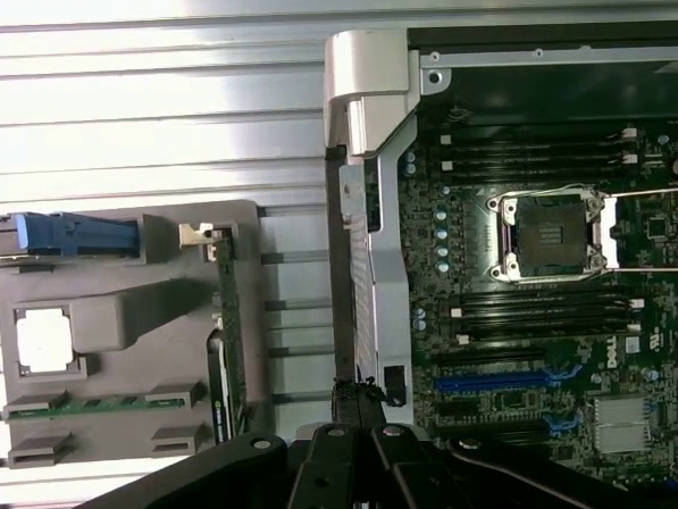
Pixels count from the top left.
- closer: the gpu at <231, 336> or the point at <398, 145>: the point at <398, 145>
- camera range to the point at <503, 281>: 0.365 m
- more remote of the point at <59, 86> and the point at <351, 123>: the point at <59, 86>
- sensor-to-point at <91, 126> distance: 0.370 m
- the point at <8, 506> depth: 0.373 m
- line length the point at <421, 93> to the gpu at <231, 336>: 0.200 m
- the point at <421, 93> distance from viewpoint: 0.213 m
